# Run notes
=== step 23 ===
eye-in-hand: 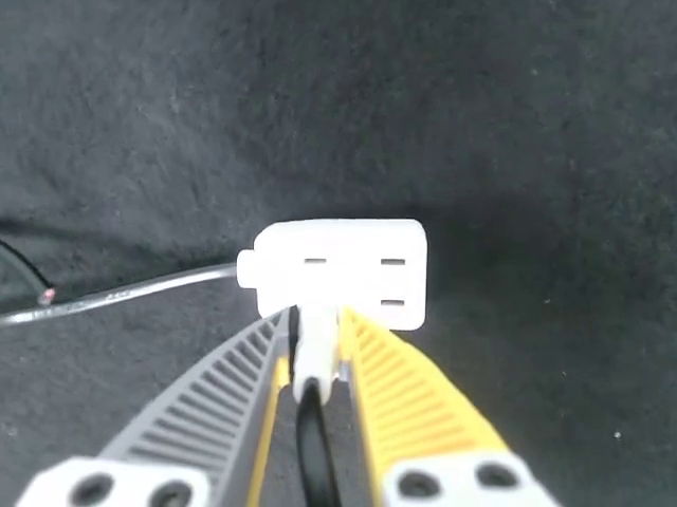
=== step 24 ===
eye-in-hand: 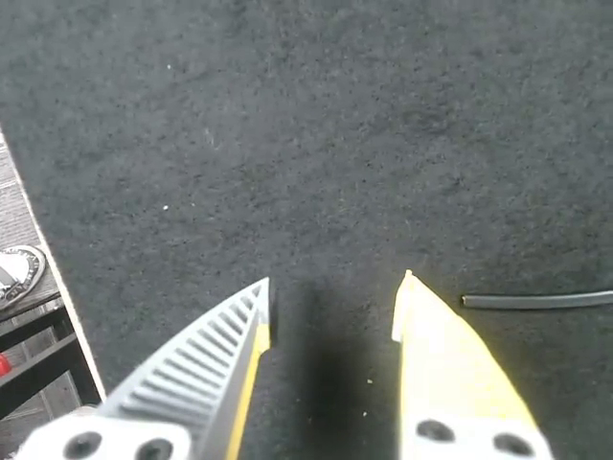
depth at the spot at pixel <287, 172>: 6 inches
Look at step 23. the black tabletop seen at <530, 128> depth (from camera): 6 inches
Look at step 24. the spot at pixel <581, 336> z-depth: 6 inches
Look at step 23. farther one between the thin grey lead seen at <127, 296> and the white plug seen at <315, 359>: the thin grey lead
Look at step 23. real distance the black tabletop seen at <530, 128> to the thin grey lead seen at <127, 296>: 6 inches
